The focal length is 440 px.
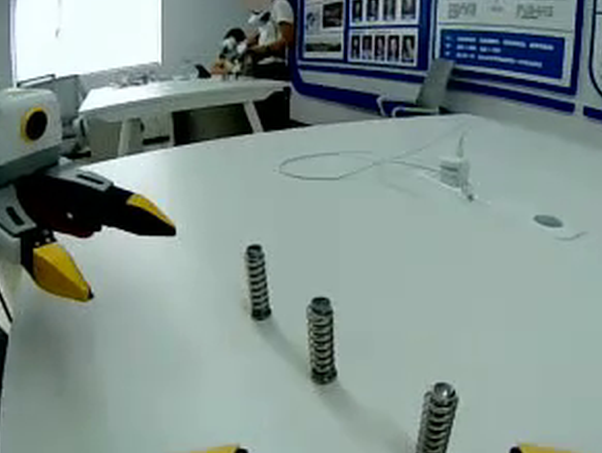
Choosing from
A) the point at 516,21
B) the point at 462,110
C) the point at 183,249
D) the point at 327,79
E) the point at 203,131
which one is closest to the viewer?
the point at 183,249

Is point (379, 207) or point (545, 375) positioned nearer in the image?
point (545, 375)

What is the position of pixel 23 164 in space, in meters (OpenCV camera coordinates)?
(-0.221, -0.050, 0.293)

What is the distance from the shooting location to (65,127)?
2.963 metres

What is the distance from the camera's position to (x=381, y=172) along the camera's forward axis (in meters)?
0.682

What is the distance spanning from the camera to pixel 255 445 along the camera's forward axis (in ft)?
0.721

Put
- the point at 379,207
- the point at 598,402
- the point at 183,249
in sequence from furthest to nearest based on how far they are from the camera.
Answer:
1. the point at 379,207
2. the point at 183,249
3. the point at 598,402

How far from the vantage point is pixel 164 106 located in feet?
7.049

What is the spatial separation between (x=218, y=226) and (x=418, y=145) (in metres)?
0.508

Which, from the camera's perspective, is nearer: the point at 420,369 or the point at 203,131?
the point at 420,369

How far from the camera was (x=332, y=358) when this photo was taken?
262 millimetres

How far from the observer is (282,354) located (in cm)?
29.4

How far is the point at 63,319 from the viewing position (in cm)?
34.0

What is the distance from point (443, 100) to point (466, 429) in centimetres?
268.0

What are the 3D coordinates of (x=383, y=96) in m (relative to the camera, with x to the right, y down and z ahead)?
(0.657, -1.085, 3.461)

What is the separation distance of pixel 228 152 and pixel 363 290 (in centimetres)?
56.2

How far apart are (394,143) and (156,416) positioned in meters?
0.744

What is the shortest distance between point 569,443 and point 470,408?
0.065 m

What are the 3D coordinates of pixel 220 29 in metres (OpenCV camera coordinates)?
(-0.954, -2.145, 4.430)

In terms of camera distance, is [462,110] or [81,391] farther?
[462,110]

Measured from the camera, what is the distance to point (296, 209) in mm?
545

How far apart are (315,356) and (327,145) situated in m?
0.658

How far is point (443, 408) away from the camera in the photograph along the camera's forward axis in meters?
0.173
